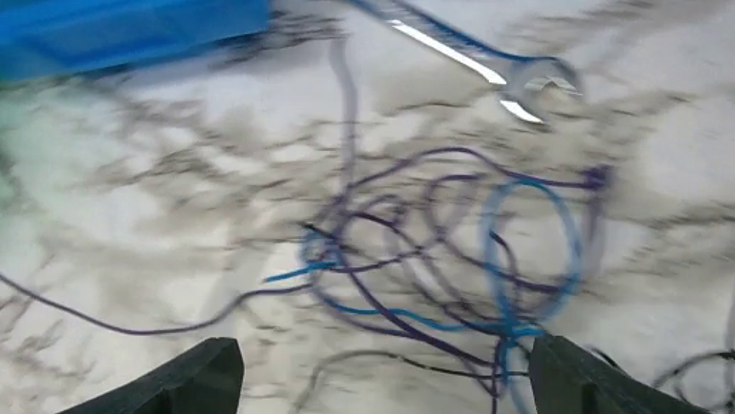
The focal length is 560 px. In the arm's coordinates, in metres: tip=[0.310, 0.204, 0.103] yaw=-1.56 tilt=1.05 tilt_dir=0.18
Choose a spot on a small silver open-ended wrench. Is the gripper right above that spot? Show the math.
Small silver open-ended wrench: at (519, 77)
Going straight down, the gripper lands at: (452, 355)
Gap right in the image ~ 0.033 m
Gap up in the image ~ 0.116 m
Image right, in the arm's axes = (cos(yaw), sin(yaw)) = (cos(-1.56), sin(-1.56)) = (0.011, -1.000)
Image up, in the arm's axes = (-sin(yaw), cos(yaw)) = (1.000, 0.011)
Move = gap right * image right + gap up * image up = 0.033 * (0.011, -1.000) + 0.116 * (1.000, 0.011) = (0.116, -0.032) m
New position = tip + move = (0.310, 0.204) + (0.116, -0.032) = (0.426, 0.172) m
Length of the move = sqrt(0.116**2 + (-0.032)**2) = 0.120 m
Lined up (within 0.02 m)? 0.120 >= 0.02, so no
